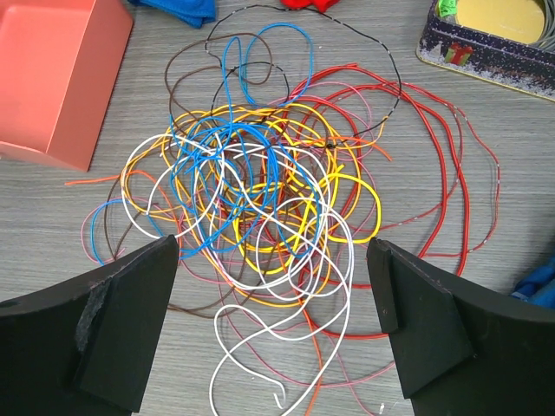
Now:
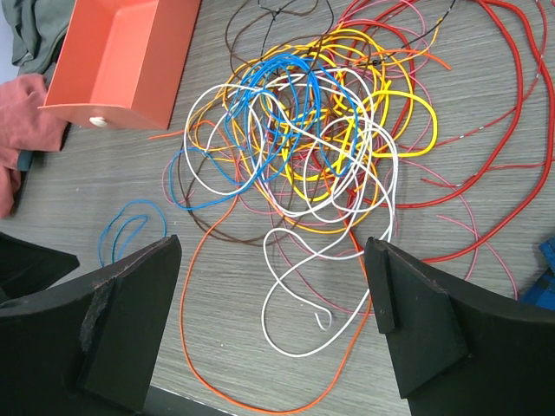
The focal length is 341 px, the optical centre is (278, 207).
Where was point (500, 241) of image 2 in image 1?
hidden
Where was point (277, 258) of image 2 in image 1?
[226, 330]
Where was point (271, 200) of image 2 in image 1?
[221, 270]
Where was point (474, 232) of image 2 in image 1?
hidden
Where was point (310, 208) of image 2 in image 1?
[263, 282]
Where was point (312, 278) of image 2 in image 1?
[264, 351]
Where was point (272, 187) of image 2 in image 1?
[220, 254]
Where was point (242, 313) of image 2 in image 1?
[186, 388]
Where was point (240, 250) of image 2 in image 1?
[183, 320]
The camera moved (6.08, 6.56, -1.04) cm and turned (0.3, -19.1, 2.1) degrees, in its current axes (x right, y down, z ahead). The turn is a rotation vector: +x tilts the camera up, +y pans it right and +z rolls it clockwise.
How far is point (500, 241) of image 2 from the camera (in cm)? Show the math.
In image 1: hidden, so can't triangulate
Depth by eye: about 23.8 cm
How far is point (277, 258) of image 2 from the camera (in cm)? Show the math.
In image 1: (226, 330)
Lens distortion: small
Without the rotation = (226, 330) rotated by (-0.3, 19.1, -2.1) degrees = (345, 333)
Parallax in y = 333 - 258 = 75 px
Pixels from centre = 333 - 207 = 126 px
Depth = (focal length * move down - pixels from centre * move ahead) / parallax = (341 * 6.56 - 126 * (-1.04)) / 75 = (2236.96 - (-131.04)) / 75 = 2368 / 75 = 31.6 cm
